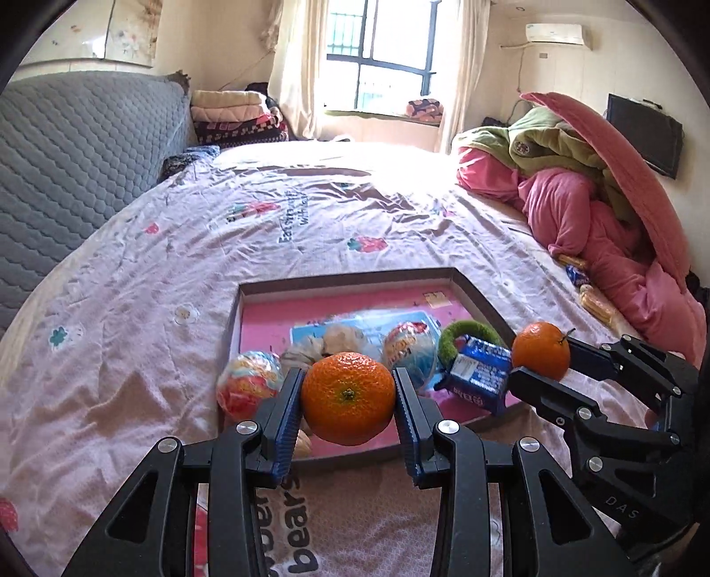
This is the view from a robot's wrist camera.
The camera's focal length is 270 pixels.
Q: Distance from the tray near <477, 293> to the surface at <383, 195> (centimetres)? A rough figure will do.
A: 42
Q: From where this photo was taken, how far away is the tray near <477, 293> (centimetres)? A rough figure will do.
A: 33
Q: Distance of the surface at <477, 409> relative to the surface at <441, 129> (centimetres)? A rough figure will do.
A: 309
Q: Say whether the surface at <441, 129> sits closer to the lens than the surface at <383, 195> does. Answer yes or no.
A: No.
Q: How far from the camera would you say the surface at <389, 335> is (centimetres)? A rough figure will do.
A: 25
